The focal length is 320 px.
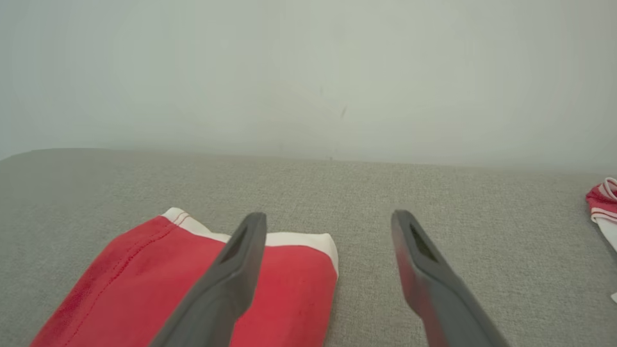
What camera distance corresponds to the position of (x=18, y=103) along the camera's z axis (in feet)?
2.32

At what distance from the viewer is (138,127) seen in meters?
0.65

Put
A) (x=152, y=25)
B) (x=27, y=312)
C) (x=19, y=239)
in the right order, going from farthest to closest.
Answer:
(x=152, y=25) → (x=19, y=239) → (x=27, y=312)

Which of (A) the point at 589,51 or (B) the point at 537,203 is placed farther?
(A) the point at 589,51

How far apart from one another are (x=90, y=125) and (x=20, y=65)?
155 mm

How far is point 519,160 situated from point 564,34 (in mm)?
178

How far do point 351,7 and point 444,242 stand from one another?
0.33 m

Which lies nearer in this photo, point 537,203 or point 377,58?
point 537,203

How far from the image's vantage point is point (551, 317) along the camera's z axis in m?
0.18

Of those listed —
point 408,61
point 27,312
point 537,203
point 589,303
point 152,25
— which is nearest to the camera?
point 589,303

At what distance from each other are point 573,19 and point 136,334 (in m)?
0.53

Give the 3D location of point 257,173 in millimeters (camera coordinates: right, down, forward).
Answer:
(-60, 0, 383)

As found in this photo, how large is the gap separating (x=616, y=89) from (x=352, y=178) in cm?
37.2

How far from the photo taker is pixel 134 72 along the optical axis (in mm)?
580

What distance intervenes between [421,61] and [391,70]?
0.04m

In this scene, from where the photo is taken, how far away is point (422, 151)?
0.50m

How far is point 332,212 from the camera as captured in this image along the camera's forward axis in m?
0.30

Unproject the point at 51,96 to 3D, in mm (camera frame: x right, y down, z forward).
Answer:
(-505, -149, 669)

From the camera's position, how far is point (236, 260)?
0.09 meters

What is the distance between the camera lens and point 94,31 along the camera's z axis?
1.834ft

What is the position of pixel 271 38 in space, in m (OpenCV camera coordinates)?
(-0.052, -0.192, 0.480)

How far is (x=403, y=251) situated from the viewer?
0.294 ft

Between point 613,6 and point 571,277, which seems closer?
point 571,277
